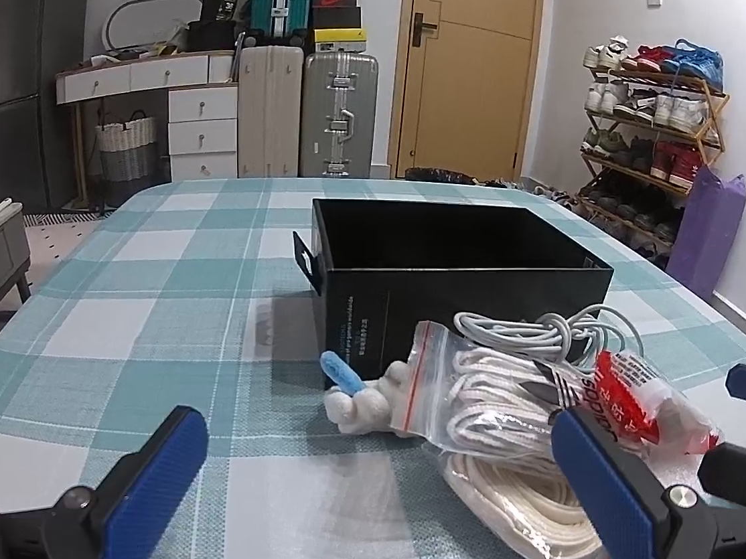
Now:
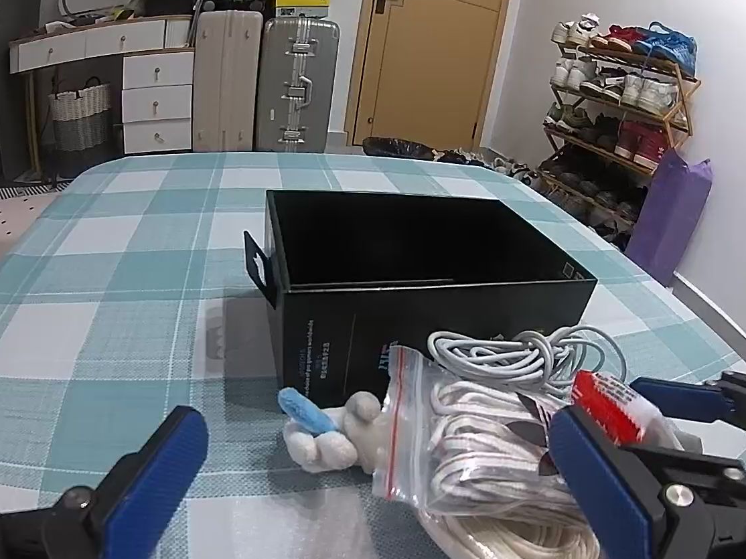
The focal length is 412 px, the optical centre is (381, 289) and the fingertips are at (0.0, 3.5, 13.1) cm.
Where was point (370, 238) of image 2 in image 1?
[406, 242]
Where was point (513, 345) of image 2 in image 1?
[534, 326]
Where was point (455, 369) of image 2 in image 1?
[475, 338]
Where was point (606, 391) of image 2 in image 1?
[623, 373]
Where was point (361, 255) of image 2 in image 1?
[397, 250]
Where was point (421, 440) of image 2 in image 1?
[440, 392]
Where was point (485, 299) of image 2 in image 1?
[507, 283]
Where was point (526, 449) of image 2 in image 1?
[539, 405]
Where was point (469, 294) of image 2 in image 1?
[491, 277]
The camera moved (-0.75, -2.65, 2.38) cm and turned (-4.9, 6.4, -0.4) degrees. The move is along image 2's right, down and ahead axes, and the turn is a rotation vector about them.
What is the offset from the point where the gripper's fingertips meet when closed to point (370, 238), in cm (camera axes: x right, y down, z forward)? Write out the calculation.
Same point in image 1: (406, 242)
Lens distortion: small
With the camera's turn undone = (406, 242) rotated by (4.9, -6.4, 0.4) degrees = (360, 206)
Shift in y = 206 - 238 = -32 px
Pixels from centre = 206 - 289 = -83 px
Depth = (focal length * move down - pixels from centre * move ahead) / shift = (412 * (-2.65) - (-83) * 2.38) / (-32) = (-1091.8 - (-197.54)) / (-32) = -894.26 / (-32) = 27.9 cm
Right of the camera = (x - centre x) * depth / focal length = (370 - 381) * 27.9 / 412 = -0.7 cm
Down from the camera = (y - centre y) * depth / focal length = (238 - 289) * 27.9 / 412 = -3.5 cm
From the fingertips = (right, down, depth) - fingertips = (-0.7, -3.5, 27.9) - (0.0, 3.5, 13.1) = (-0.7, -7.0, 14.8) cm
Between the fingers? no
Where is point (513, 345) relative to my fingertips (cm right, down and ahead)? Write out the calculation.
Same point in image 1: (534, 326)
Lens distortion: small
With the camera's turn undone = (534, 326) rotated by (4.9, -6.4, 0.4) degrees = (483, 291)
Shift in y = 291 - 345 = -54 px
Pixels from centre = 291 - 289 = 2 px
Depth = (focal length * move down - pixels from centre * move ahead) / shift = (412 * (-2.65) - 2 * 2.38) / (-54) = (-1091.8 - 4.76) / (-54) = -1096.56 / (-54) = 20.3 cm
Right of the camera: about 6.7 cm
Down from the camera: about 2.9 cm
From the fingertips = (right, down, depth) - fingertips = (6.7, 2.9, 20.3) - (0.0, 3.5, 13.1) = (6.7, -0.6, 7.2) cm
Between the fingers? no
